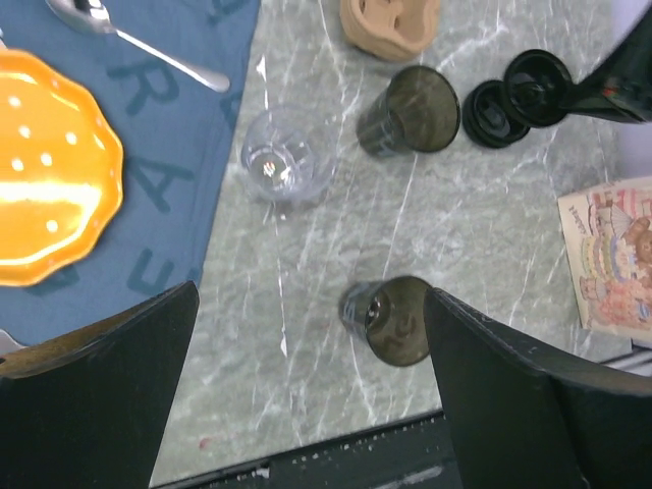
Prompt: Figure out whether the orange plate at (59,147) lies left or right of the hand.
Response: I'm going with left.

Prompt: What's the approach distance from the fingertips to the orange plate?
Response: Roughly 20.4 cm ahead of the tips.

